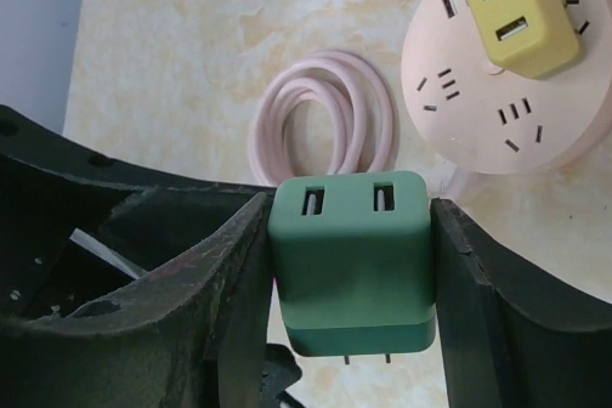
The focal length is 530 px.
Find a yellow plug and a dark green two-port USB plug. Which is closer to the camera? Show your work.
Yellow plug: pixel (521, 16), depth ~ 19.2 cm
Dark green two-port USB plug: pixel (351, 259), depth ~ 12.7 cm
Compare the depths: 12.7 < 19.2
Closer to the camera: dark green two-port USB plug
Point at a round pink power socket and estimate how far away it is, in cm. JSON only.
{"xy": [539, 113], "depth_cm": 23.2}
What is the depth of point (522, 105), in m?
0.24
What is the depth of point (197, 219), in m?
0.18
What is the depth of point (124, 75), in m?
0.53
